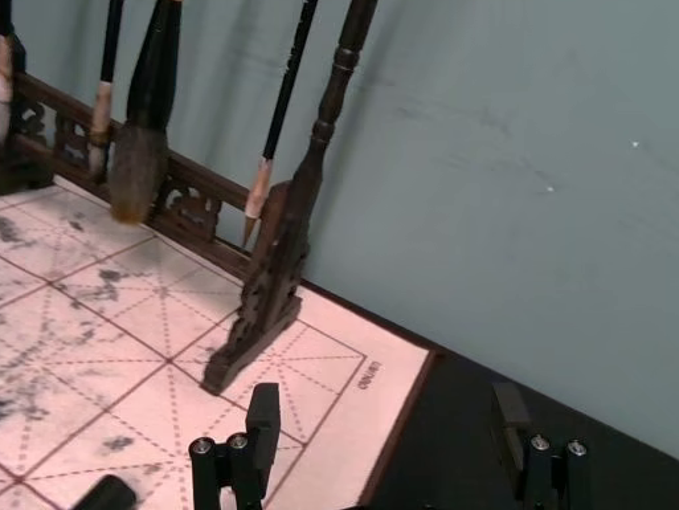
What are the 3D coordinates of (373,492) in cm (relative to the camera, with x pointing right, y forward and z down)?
(1.9, 28.9, 13.0)

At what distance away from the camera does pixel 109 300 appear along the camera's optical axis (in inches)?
14.00

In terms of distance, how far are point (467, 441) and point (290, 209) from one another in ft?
0.62

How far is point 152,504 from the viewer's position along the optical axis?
0.823ft

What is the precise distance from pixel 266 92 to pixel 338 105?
0.16 m

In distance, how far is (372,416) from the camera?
1.111 ft

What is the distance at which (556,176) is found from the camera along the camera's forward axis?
36.8 centimetres

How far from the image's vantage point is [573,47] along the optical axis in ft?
1.09

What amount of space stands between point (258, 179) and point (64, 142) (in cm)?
16.9

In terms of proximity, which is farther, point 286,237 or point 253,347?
point 253,347

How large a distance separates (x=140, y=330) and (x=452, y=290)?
0.24m

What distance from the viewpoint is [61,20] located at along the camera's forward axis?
459mm

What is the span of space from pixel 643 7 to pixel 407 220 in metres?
0.21

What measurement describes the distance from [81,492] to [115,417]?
4.3cm

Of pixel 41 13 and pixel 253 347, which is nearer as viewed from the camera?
pixel 253 347

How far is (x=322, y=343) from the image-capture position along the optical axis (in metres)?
0.39

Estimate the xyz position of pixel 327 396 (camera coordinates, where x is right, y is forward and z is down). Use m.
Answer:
(-0.007, 0.343, 0.092)

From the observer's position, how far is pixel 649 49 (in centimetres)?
32.0

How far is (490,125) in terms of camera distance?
0.37 meters

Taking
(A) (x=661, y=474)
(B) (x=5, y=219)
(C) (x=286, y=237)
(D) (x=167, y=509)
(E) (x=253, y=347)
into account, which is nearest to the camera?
(D) (x=167, y=509)

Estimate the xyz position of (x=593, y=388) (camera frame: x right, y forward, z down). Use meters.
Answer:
(0.205, 0.415, 0.108)

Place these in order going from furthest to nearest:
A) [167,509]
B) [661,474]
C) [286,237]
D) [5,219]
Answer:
1. [5,219]
2. [661,474]
3. [286,237]
4. [167,509]

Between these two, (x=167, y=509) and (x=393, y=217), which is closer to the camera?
(x=167, y=509)
